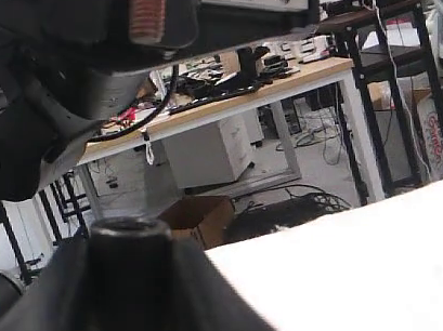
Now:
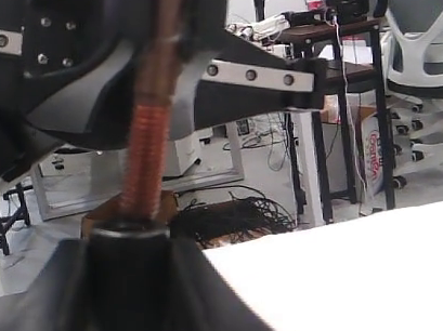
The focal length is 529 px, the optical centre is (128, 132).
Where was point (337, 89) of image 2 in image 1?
[386, 73]
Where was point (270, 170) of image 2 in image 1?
[327, 165]
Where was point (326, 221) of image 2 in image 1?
hidden
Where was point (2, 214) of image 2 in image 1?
[64, 235]
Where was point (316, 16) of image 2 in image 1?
[355, 3]
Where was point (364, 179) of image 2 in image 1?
[427, 163]
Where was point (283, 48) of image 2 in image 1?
[324, 38]
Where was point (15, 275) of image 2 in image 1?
hidden
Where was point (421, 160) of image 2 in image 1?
out of view
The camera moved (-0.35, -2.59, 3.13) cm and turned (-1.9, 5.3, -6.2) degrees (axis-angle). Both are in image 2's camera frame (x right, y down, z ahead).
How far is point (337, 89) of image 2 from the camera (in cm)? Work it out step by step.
Match in image 1: (386, 73)
Lens distortion: small
Corrected for the turn = (386, 73) rotated by (1.9, -5.3, 6.2) degrees = (334, 83)
Shift in y = 83 - 89 = -6 px, too small to triangulate
Depth ≈ 197.5 cm
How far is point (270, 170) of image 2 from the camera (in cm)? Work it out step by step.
Match in image 1: (327, 165)
Lens distortion: small
Corrected for the turn = (327, 165) rotated by (1.9, -5.3, 6.2) degrees = (269, 165)
Shift in y = 165 - 170 = -5 px, too small to triangulate
Depth ≈ 291.0 cm
